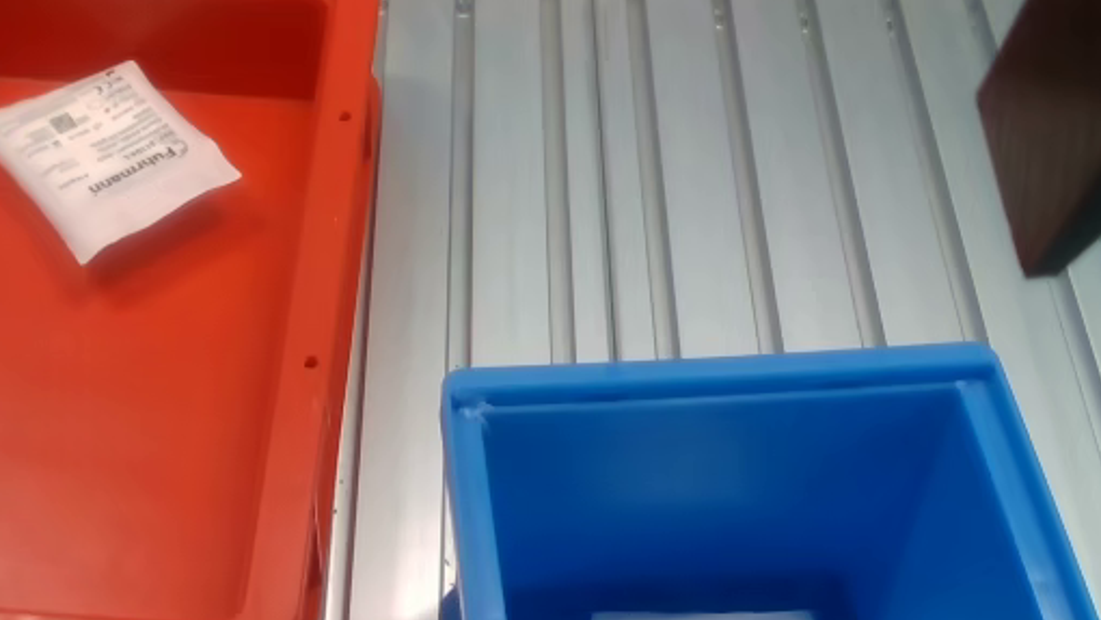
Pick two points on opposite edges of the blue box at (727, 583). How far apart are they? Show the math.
True size: about 15.1 cm
Edge pixels: (458, 583), (1082, 583)
Size in the image = 1082 - 458 = 624 px
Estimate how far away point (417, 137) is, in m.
0.562
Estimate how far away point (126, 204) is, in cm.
49.5
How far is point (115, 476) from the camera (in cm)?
46.0
